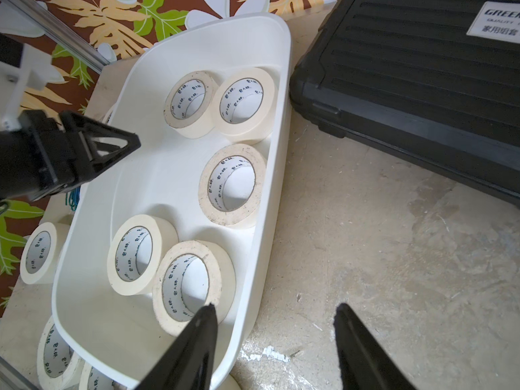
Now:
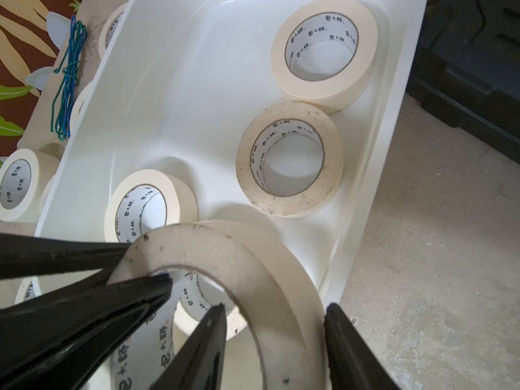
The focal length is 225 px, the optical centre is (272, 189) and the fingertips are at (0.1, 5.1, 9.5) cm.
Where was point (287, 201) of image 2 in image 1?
[234, 213]
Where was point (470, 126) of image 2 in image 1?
[349, 135]
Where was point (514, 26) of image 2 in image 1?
[341, 72]
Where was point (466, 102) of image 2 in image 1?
[334, 121]
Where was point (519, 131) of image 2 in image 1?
[366, 132]
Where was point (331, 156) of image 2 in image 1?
[259, 175]
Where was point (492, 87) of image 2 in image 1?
[338, 109]
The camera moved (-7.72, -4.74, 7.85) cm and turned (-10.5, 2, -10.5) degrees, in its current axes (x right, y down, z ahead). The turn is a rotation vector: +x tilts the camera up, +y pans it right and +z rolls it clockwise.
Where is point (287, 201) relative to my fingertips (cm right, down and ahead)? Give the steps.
In image 1: (234, 213)
Lens distortion: small
With the camera's turn undone = (234, 213) rotated by (10.5, -2, 10.5) degrees = (226, 164)
Disparity in x = 226 - 287 = -61 px
Pixels from centre = 226 - 272 = -46 px
Depth = (focal length * move right - pixels from centre * move ahead) / disparity = (225 * (-7.72) - (-46) * 7.85) / (-61) = (-1737 - (-361.1)) / (-61) = -1375.9 / (-61) = 22.6 cm
Right of the camera = (x - centre x) * depth / focal length = (287 - 272) * 22.6 / 225 = 1.5 cm
Down from the camera = (y - centre y) * depth / focal length = (201 - 189) * 22.6 / 225 = 1.2 cm
Offset = (right, down, depth) - fingertips = (1.5, 1.2, 22.6) - (0.1, 5.1, 9.5) = (1.4, -3.9, 13.1) cm
Between the fingers? no
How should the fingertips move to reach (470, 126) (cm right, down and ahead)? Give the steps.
In image 1: (349, 135)
Lens distortion: small
With the camera's turn undone = (349, 135) rotated by (10.5, -2, 10.5) degrees = (357, 105)
Disparity in x = 357 - 470 = -113 px
Pixels from centre = 357 - 272 = 85 px
Depth = (focal length * move right - pixels from centre * move ahead) / disparity = (225 * (-7.72) - 85 * 7.85) / (-113) = (-1737 - 667.25) / (-113) = -2404.25 / (-113) = 21.3 cm
Right of the camera ~ 18.8 cm
Down from the camera ~ -5.5 cm
Offset = (right, down, depth) - fingertips = (18.8, -5.5, 21.3) - (0.1, 5.1, 9.5) = (18.7, -10.6, 11.8) cm
Between the fingers? no
